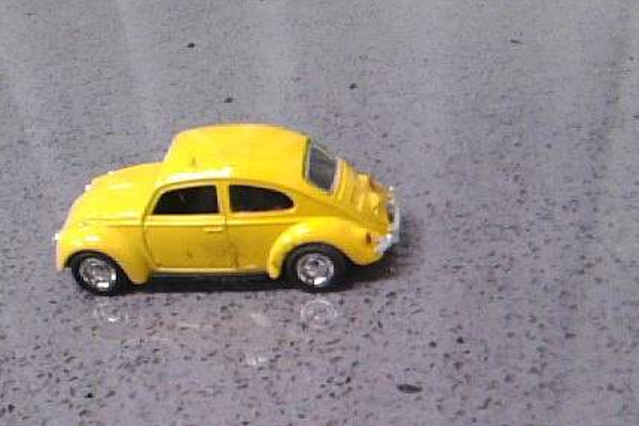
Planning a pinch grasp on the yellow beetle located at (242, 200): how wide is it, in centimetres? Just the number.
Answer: 4.7
